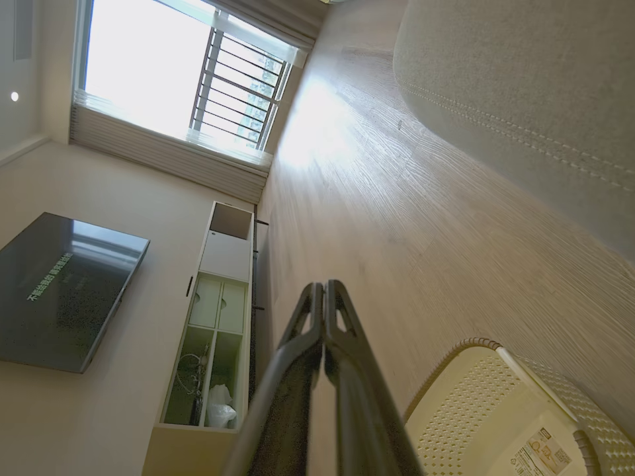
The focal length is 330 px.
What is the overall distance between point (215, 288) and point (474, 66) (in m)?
1.846

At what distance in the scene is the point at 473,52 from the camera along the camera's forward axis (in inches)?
9.65

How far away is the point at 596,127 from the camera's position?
0.510ft

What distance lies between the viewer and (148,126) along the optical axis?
3.283 metres

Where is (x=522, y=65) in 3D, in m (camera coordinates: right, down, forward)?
(0.126, -0.106, 0.197)

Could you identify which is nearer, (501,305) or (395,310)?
(501,305)

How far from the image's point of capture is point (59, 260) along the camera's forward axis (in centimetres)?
199.7

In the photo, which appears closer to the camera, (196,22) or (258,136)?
(196,22)

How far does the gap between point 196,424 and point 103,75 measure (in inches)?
132.85

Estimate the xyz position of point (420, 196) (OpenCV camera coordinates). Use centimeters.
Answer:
(27.2, -10.8, 86.5)

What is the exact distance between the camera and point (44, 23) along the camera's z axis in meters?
2.731

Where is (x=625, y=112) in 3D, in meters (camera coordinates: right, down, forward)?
(0.138, -0.056, 0.141)

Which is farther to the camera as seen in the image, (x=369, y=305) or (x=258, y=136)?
(x=258, y=136)

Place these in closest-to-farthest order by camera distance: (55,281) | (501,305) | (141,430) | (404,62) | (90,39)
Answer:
1. (404,62)
2. (501,305)
3. (141,430)
4. (55,281)
5. (90,39)

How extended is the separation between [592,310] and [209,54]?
11.992ft

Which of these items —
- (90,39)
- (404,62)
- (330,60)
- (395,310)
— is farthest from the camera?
(90,39)

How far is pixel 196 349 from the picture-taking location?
1.649m

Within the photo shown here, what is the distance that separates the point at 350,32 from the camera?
1967 millimetres

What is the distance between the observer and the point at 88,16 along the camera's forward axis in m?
2.881

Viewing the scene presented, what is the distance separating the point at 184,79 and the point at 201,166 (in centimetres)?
86.8

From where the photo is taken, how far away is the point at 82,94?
10.458 ft

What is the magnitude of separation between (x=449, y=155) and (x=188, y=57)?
3250 mm

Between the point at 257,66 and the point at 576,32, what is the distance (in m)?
3.654
